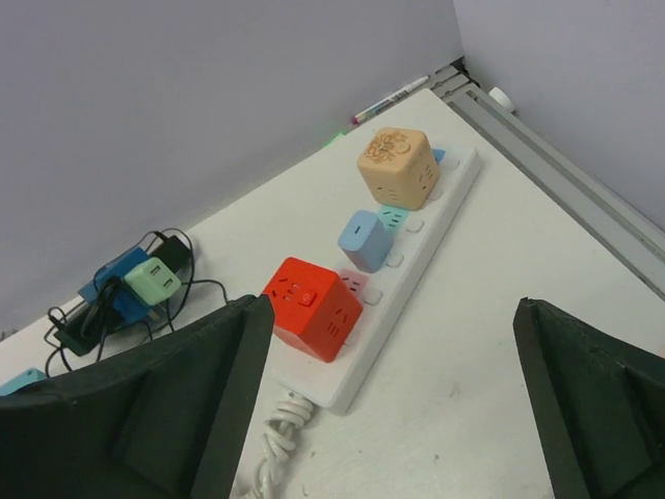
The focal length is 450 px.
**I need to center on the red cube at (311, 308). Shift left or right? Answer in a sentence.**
With respect to the fingers, the red cube at (311, 308) is located on the left.

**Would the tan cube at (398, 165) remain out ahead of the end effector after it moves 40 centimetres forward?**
no

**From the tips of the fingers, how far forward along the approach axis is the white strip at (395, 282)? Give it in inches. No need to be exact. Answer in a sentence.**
The forward distance from the fingertips along the gripper's axis to the white strip at (395, 282) is 6 inches.

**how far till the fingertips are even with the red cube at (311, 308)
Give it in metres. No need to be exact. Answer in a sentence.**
The along-axis distance from the fingertips to the red cube at (311, 308) works out to 0.11 metres.

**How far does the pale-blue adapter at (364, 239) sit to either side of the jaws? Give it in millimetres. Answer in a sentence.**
To line the gripper up with the pale-blue adapter at (364, 239), it needs to move 29 millimetres to the left.

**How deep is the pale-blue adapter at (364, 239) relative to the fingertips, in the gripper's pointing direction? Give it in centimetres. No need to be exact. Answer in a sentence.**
Along where the gripper points, the separation between its tips and the pale-blue adapter at (364, 239) is 18 centimetres.

